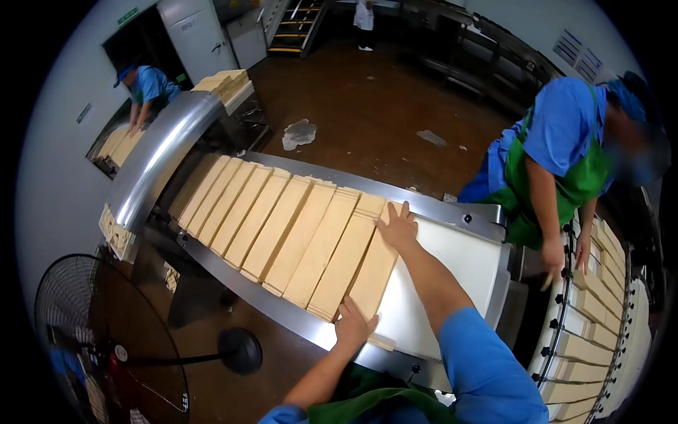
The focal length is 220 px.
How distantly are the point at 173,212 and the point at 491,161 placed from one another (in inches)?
54.86

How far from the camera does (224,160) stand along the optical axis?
85.3 centimetres

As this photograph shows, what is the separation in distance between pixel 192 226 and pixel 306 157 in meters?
1.430

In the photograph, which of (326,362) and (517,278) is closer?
(326,362)

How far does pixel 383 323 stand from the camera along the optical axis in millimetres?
539

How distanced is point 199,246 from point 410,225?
2.486ft

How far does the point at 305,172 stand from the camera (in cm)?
79.8

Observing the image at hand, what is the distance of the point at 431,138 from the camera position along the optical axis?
2.074 m

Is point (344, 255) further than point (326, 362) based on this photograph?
Yes

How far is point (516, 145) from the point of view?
0.527 meters

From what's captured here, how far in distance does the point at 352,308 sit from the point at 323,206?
1.036ft

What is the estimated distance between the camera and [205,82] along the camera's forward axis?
1.191m

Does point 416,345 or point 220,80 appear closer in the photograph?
point 416,345

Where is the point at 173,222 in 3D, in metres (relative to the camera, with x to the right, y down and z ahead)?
(-0.831, 0.005, 0.795)

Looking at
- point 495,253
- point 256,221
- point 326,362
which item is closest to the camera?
point 326,362

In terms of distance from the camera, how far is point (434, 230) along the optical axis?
2.048 feet

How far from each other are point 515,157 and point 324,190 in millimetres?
655

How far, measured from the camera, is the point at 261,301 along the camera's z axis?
0.591 meters

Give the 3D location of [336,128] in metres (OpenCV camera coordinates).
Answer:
(-0.108, -1.062, 2.343)

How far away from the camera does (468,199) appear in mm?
814

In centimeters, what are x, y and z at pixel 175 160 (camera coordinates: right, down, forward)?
(-69.6, -24.8, 65.5)

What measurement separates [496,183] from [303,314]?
30.75 inches

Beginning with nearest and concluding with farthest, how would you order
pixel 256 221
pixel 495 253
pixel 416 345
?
pixel 416 345 → pixel 495 253 → pixel 256 221
